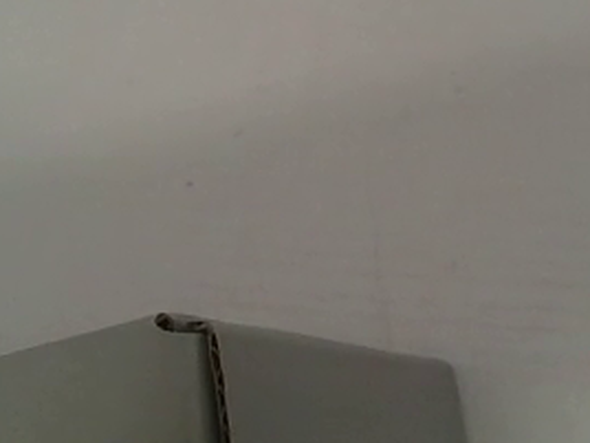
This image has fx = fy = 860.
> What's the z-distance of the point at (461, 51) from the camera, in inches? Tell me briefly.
The camera is separated from the point at (461, 51) by 8.0 in.
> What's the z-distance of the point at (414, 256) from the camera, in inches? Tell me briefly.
The camera is separated from the point at (414, 256) by 7.8 in.
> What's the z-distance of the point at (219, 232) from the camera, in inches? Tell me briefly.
The camera is separated from the point at (219, 232) by 8.7 in.
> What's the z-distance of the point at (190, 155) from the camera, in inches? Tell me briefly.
The camera is separated from the point at (190, 155) by 9.0 in.
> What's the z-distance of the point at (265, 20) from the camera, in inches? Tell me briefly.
The camera is separated from the point at (265, 20) by 9.0 in.
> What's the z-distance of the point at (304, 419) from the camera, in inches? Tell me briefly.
The camera is separated from the point at (304, 419) by 4.9 in.
